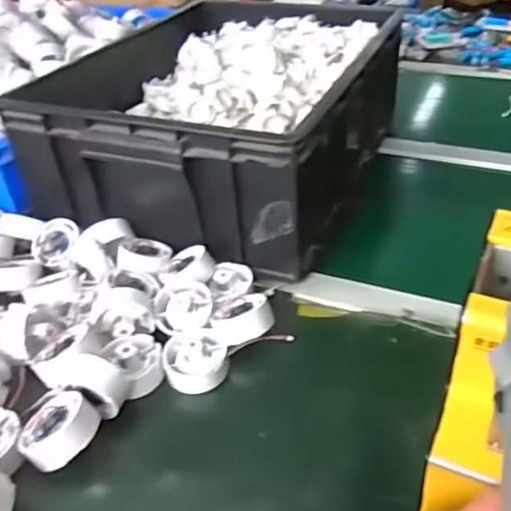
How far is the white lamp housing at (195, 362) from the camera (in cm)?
50.0
